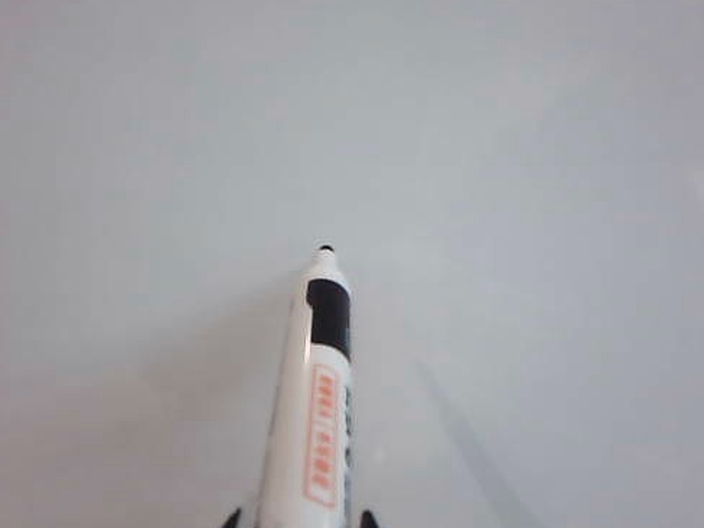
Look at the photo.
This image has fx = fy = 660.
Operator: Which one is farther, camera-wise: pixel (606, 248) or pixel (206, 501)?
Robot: The more distant is pixel (206, 501).
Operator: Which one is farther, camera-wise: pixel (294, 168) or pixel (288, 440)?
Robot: The more distant is pixel (294, 168).
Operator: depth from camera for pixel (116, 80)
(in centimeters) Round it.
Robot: Roughly 24 cm from the viewpoint.
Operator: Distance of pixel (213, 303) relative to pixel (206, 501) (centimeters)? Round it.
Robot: 7 cm
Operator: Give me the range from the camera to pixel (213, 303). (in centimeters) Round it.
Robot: About 23 cm from the camera.
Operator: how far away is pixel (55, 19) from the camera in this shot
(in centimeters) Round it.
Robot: Looks like 25 cm.
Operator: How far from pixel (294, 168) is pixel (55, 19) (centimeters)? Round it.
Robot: Close to 12 cm.
